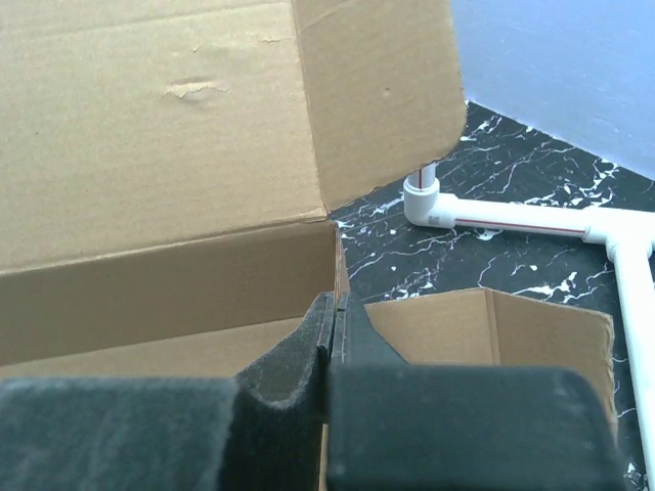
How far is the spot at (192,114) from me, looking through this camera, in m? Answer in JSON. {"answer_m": 0.158}
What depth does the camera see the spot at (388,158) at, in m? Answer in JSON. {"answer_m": 0.143}
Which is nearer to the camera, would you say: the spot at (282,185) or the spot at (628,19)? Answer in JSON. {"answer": "spot at (282,185)"}
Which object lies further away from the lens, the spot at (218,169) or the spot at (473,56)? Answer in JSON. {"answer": "spot at (473,56)"}
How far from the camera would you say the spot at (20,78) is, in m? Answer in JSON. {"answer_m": 0.161}
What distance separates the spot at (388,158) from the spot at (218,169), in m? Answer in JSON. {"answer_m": 0.059}
